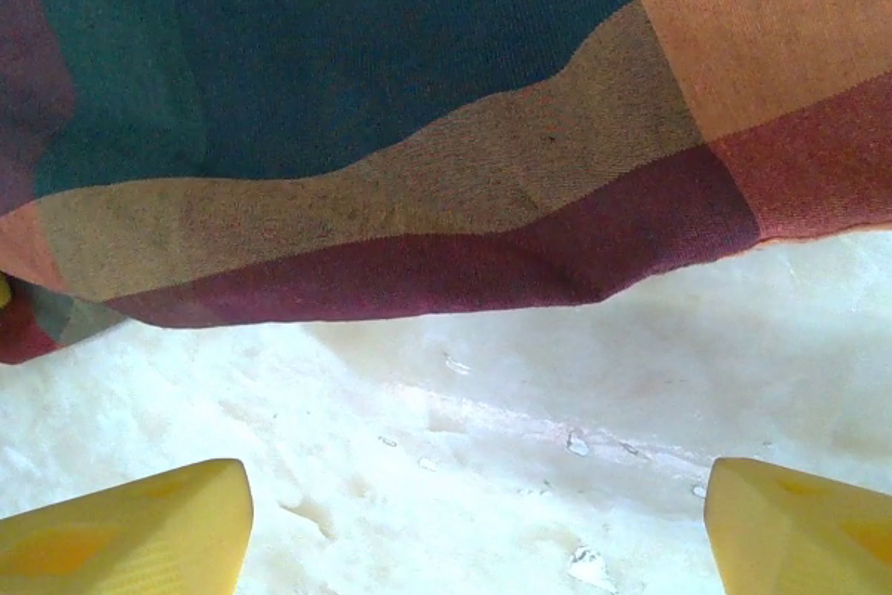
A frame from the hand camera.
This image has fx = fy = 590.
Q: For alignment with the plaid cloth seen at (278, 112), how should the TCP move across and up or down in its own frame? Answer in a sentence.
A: To center the plaid cloth seen at (278, 112) on the tool axis, the gripper moves 5.9 cm left and 3.9 cm up.
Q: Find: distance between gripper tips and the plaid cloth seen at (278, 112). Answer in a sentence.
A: The straight-line distance between the gripper tips and the plaid cloth is 12.9 cm.
